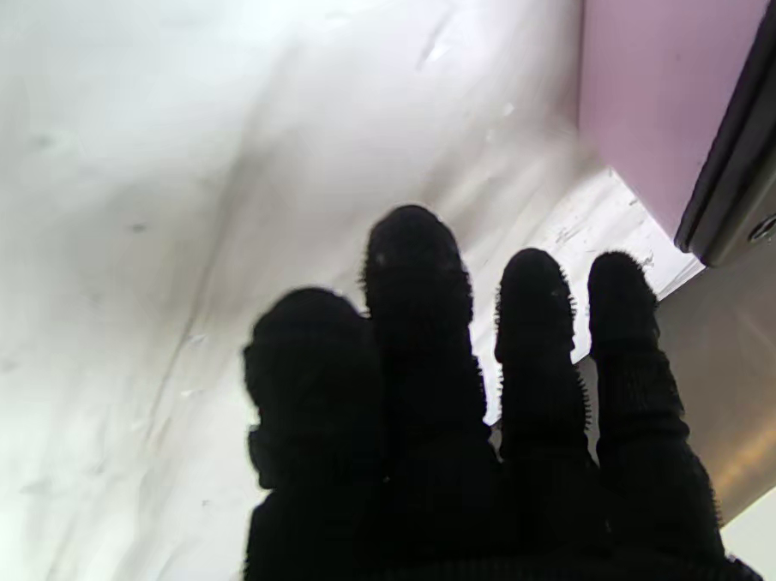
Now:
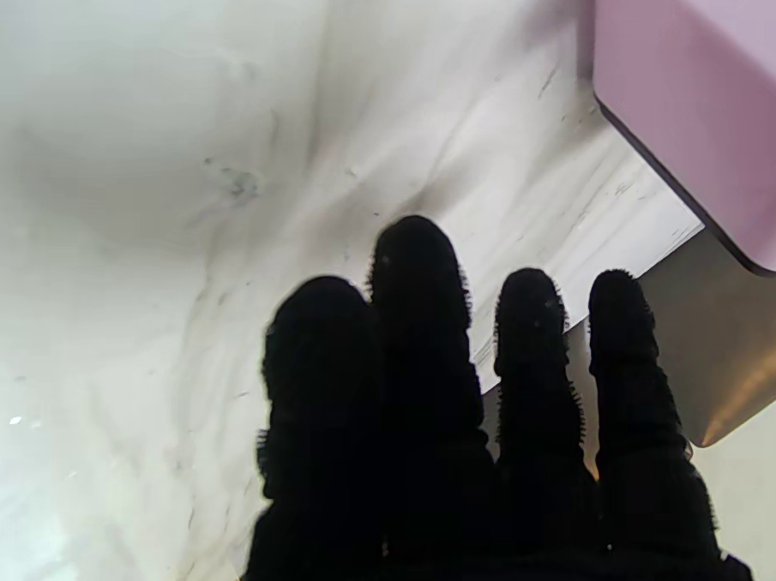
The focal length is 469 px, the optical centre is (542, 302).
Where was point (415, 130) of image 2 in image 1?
[181, 82]
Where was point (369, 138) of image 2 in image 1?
[73, 78]
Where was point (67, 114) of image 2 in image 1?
out of view
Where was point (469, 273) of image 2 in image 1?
hidden
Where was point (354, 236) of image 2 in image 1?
[101, 262]
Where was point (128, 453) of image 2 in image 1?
out of view
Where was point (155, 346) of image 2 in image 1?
out of view
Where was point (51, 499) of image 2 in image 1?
out of view
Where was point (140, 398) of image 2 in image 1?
out of view
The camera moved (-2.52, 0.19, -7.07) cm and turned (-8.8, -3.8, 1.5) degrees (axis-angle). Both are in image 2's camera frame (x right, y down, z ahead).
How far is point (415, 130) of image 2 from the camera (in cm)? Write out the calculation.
In image 1: (181, 82)
Lens distortion: small
Without the rotation = (181, 82) rotated by (8.8, 3.8, -1.5) degrees = (194, 11)
Shift in x = 194 - 415 = -221 px
Pixels from centre = 194 - 542 = -348 px
Depth = (focal length * move right - pixels from centre * move ahead) / shift = (469 * (-2.52) - (-348) * (-7.07)) / (-221) = (-1181.88 - 2460.36) / (-221) = -3642.24 / (-221) = 16.5 cm
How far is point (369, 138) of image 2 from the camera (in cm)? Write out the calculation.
In image 1: (73, 78)
Lens distortion: too large to triangulate
Estimated depth: about 15.4 cm
